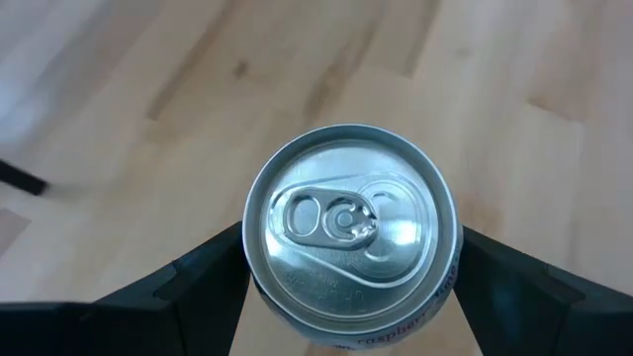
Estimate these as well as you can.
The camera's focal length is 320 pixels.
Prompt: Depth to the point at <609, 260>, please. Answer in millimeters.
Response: About 201mm from the camera.

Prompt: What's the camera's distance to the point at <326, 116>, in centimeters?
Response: 23.5cm, roughly.

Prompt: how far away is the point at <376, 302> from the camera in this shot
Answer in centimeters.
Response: 7.5cm or so.

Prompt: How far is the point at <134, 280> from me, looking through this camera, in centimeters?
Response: The camera is 19.5cm from the point at <134, 280>.

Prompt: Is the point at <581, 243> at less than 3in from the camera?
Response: no

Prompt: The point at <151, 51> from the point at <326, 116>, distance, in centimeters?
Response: ~15.2cm

